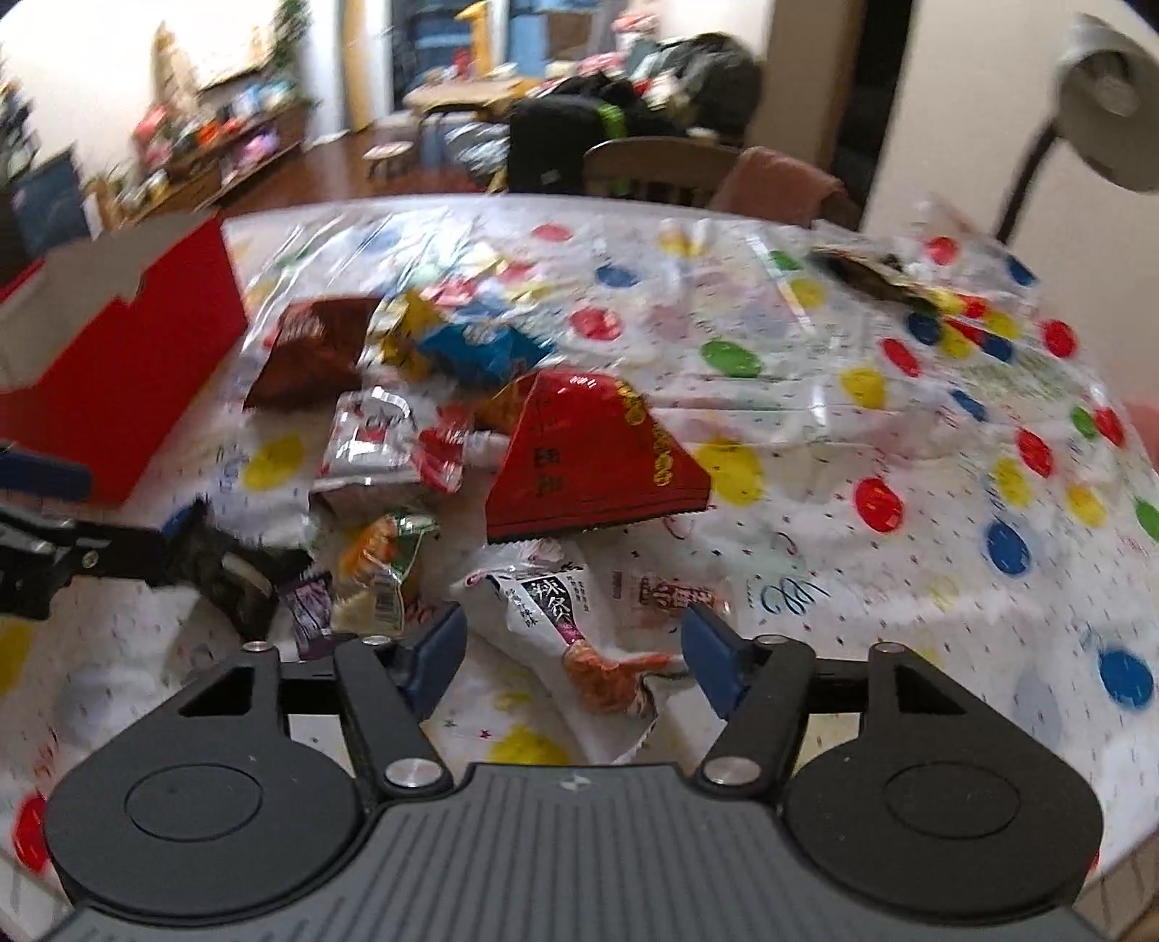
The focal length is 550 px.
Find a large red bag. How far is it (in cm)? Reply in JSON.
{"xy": [595, 464], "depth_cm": 23.7}
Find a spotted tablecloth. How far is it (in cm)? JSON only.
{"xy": [905, 617], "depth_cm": 23.8}
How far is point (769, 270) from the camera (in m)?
0.48
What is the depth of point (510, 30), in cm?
335.0
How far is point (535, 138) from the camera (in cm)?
158.2
